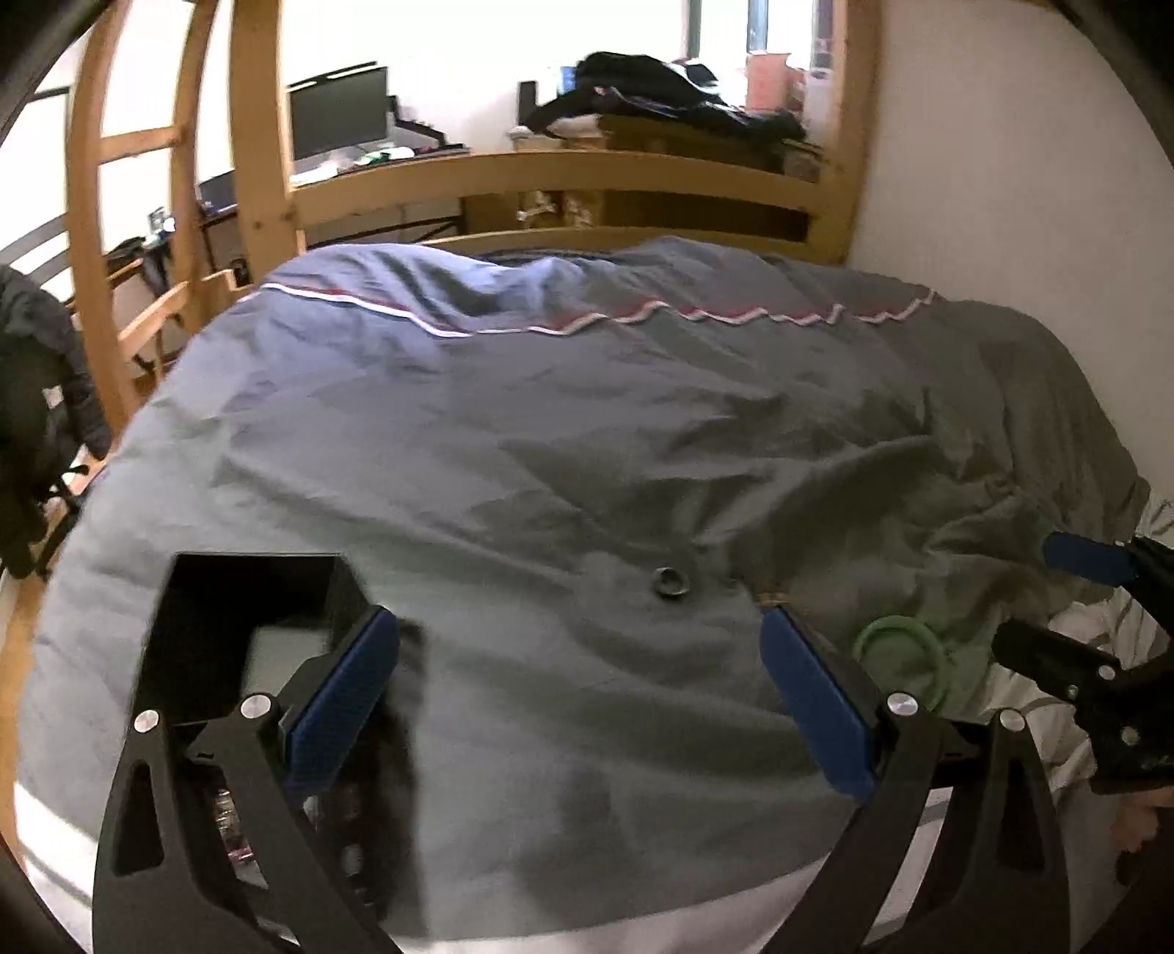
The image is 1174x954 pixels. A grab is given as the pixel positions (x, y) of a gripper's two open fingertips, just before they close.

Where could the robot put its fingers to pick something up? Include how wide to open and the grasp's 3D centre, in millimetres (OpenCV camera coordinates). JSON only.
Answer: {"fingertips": [[833, 456], [866, 489]], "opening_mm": 38, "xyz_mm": [199, -12, 298]}

